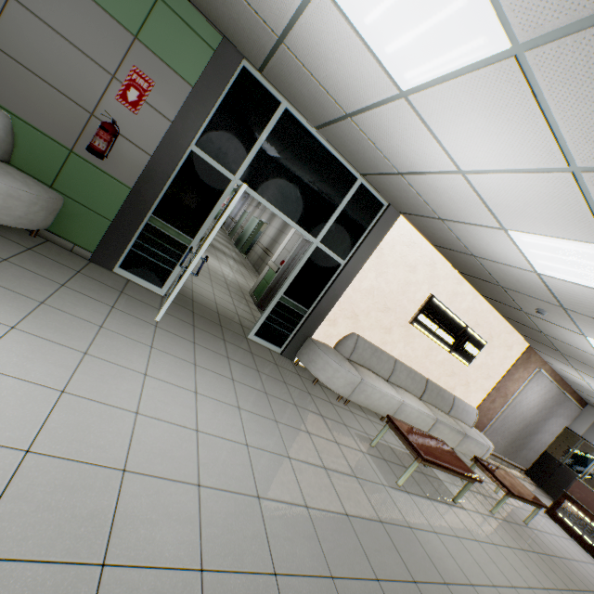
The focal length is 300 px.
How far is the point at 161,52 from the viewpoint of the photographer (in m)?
3.50

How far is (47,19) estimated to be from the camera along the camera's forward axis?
3111 mm

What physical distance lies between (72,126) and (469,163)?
4.36m

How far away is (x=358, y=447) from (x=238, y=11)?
17.3 ft

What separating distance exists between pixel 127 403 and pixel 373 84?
338cm

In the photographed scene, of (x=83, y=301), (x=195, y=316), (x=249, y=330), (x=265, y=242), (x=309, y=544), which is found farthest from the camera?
(x=265, y=242)

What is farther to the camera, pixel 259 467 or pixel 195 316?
pixel 195 316

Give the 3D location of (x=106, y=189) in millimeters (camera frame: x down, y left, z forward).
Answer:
(-1368, 2435, 3791)

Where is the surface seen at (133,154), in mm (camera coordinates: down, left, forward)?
(-1800, 2069, 3752)

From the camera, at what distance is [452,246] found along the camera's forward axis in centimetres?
501

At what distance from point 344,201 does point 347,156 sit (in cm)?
70

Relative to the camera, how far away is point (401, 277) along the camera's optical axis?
5.75 metres

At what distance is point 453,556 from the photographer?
3.21 metres

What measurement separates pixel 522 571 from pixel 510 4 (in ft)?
19.5

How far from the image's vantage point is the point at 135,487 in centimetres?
175

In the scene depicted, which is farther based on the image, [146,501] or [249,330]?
[249,330]

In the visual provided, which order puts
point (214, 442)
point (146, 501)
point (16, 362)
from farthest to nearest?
1. point (214, 442)
2. point (16, 362)
3. point (146, 501)

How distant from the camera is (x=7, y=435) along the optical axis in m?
1.58

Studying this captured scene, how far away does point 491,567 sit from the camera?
350 centimetres

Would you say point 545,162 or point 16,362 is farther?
point 545,162

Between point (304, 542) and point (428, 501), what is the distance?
267 cm

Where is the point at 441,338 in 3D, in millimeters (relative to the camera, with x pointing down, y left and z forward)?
(925, -3231, 6648)

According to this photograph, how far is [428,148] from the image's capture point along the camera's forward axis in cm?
298
